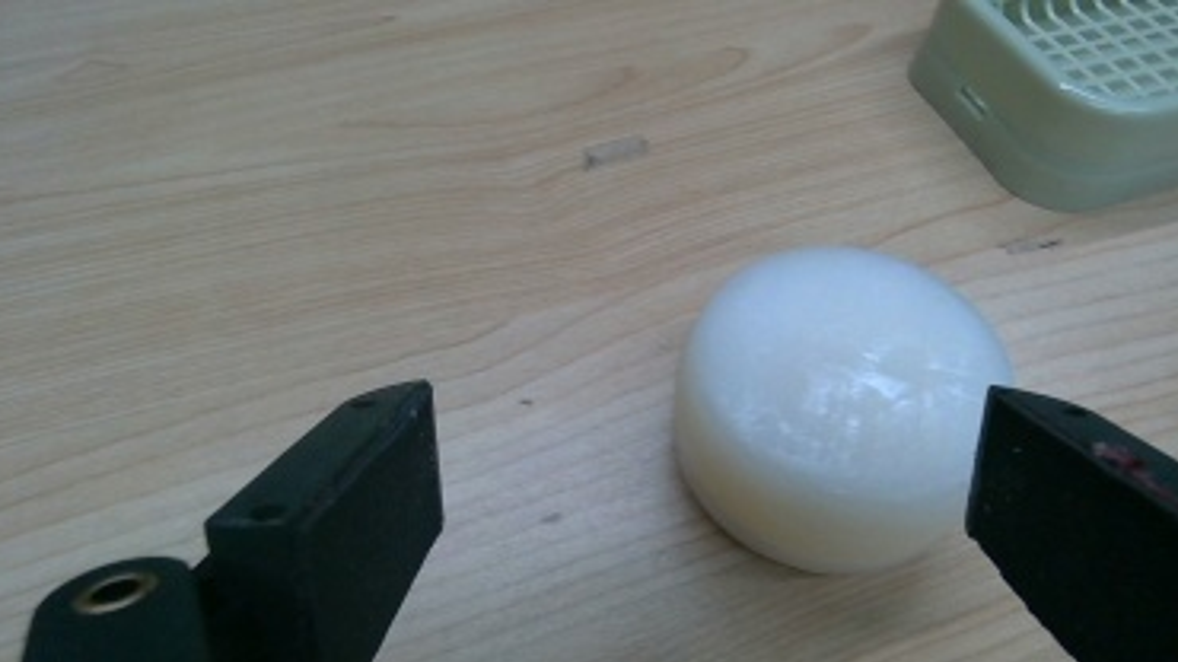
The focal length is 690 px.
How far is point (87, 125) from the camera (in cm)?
21.7
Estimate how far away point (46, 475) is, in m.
0.154
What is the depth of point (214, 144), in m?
0.214
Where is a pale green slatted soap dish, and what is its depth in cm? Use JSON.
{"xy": [1112, 100], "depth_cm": 18.1}
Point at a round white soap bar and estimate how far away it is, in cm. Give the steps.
Location: (845, 358)
Edge pixels: (777, 560), (887, 258)
Apparent size = sqrt((887 - 777)**2 + (560 - 258)**2) = 321 px
Actual size ~ 6.6 cm
Depth = focal length * actual size / apparent size = 690 * 6.6 / 321 = 14.2 cm
